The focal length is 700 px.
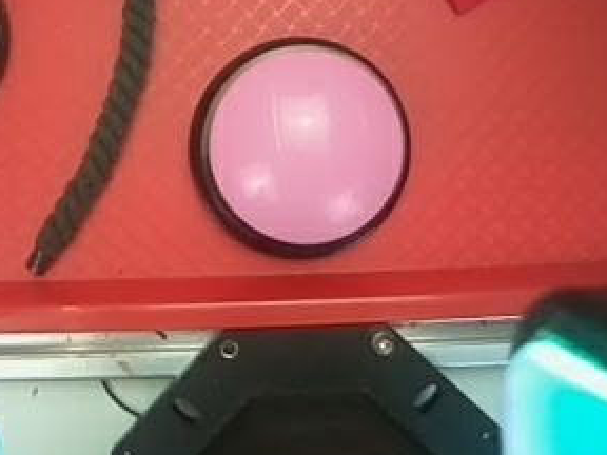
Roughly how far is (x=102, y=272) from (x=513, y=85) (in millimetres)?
186

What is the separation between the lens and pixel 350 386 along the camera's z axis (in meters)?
0.273

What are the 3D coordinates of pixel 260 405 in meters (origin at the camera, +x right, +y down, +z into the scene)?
(-0.016, 0.066, 0.263)

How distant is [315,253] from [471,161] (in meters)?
0.076

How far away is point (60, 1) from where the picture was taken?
272mm

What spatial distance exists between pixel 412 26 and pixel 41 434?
226 mm

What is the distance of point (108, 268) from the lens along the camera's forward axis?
0.279m

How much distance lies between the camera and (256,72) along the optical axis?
0.248 metres

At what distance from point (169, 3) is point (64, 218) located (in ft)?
0.319

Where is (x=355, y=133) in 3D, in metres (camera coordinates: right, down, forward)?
(0.019, -0.033, 0.250)

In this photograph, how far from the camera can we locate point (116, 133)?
27.1cm

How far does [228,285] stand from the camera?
27.9 centimetres

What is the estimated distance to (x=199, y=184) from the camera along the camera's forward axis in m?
0.271

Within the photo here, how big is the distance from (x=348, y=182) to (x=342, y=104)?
2.8 centimetres

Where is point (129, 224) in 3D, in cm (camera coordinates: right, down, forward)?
(-7.0, -0.1, 27.9)

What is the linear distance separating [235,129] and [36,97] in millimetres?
89

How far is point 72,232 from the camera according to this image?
0.901 feet

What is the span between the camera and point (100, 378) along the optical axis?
11.09 inches
